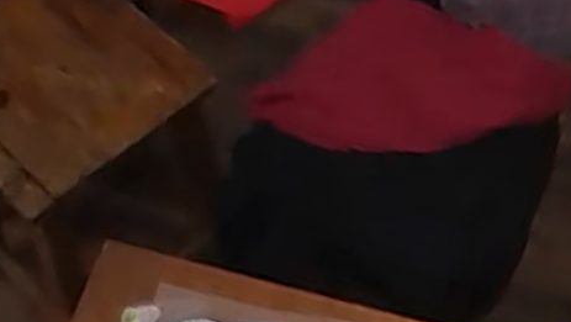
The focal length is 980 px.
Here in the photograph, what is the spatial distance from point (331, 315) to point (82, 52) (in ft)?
2.15

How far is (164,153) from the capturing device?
149.1 cm

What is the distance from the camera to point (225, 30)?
209.6 centimetres

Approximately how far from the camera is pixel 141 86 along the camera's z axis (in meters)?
1.25

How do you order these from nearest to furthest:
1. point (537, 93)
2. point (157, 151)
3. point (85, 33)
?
1. point (537, 93)
2. point (85, 33)
3. point (157, 151)

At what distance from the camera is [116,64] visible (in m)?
1.27

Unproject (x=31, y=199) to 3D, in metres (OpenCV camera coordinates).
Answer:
(-0.302, 0.045, 1.148)

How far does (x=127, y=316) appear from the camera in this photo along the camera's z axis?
0.75 meters

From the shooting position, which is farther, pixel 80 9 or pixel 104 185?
pixel 104 185

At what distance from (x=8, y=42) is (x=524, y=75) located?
66.2 cm

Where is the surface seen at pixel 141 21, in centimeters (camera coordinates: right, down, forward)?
(-19.9, -19.2, 135.4)

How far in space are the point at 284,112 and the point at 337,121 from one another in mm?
74

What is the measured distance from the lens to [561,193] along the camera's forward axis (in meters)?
1.84

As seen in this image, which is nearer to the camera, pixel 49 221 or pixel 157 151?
pixel 49 221

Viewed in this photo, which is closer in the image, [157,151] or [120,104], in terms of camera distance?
[120,104]

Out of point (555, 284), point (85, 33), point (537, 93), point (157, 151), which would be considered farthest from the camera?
point (555, 284)

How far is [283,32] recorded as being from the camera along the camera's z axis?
207.0cm

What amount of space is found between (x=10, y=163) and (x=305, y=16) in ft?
3.29

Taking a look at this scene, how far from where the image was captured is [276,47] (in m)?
2.08

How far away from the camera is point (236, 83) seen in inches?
82.15

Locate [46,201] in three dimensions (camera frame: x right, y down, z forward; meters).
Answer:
(-0.286, 0.048, 1.154)

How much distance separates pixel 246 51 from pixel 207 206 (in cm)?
66.2

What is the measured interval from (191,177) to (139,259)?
27.95 inches
